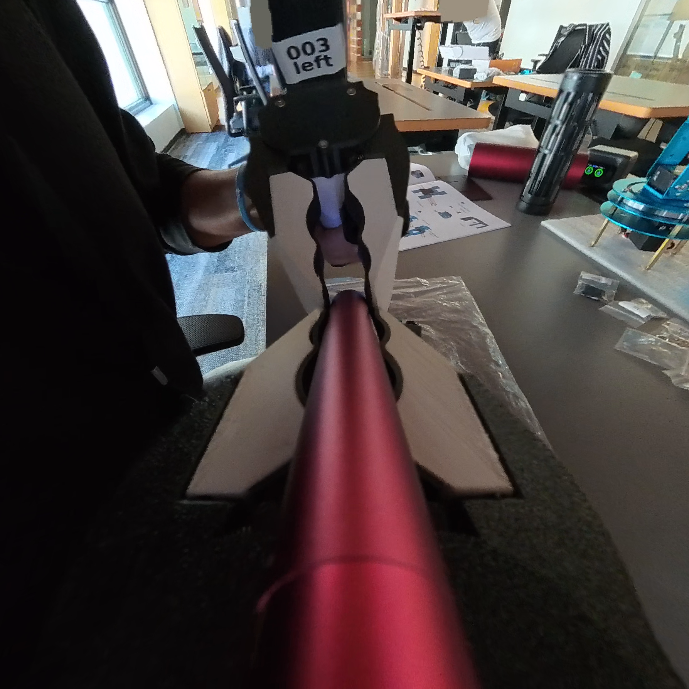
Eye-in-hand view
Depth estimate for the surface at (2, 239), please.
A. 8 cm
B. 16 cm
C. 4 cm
B. 16 cm
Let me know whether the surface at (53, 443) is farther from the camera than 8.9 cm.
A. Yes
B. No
A. Yes
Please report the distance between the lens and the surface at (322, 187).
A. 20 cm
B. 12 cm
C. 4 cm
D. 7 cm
A. 20 cm
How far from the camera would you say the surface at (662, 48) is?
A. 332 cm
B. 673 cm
A. 332 cm
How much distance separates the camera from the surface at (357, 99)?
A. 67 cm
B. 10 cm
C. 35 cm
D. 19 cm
D. 19 cm
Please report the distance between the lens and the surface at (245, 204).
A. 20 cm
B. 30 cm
B. 30 cm
